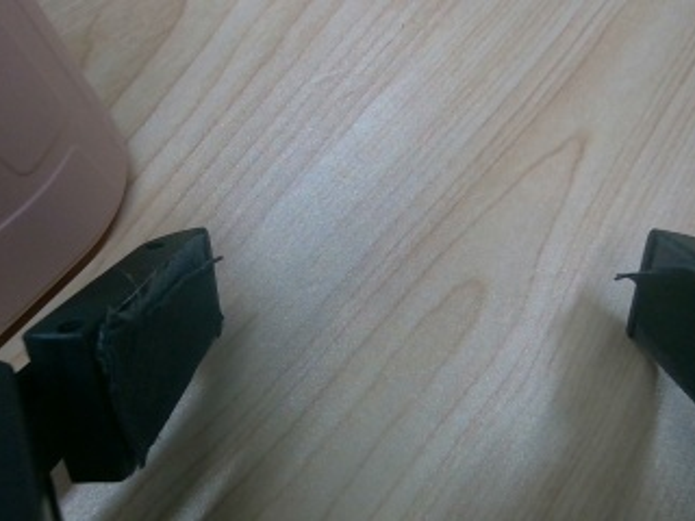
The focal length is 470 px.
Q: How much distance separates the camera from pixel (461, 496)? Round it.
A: 9 cm
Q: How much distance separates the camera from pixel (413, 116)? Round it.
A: 12 cm
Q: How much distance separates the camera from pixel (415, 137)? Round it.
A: 12 cm
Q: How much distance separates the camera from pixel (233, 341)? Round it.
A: 10 cm
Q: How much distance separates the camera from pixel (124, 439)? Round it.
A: 6 cm
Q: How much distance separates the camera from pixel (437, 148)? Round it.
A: 12 cm
